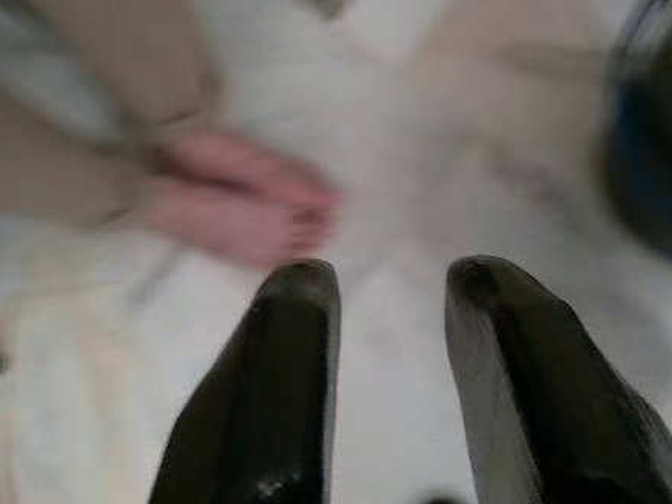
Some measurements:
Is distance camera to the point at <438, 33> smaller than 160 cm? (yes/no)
Yes.

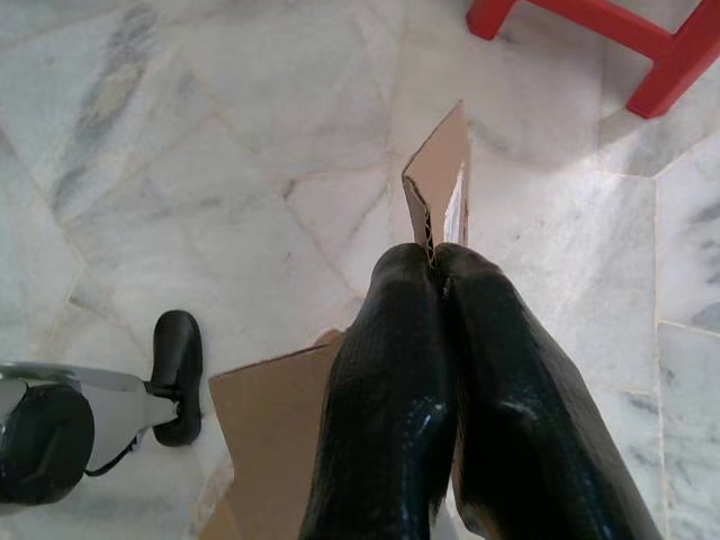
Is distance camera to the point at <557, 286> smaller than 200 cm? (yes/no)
Yes.

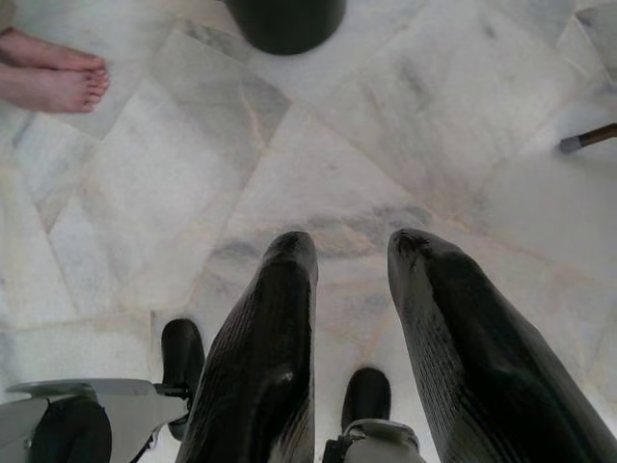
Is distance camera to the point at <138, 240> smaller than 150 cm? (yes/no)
Yes.

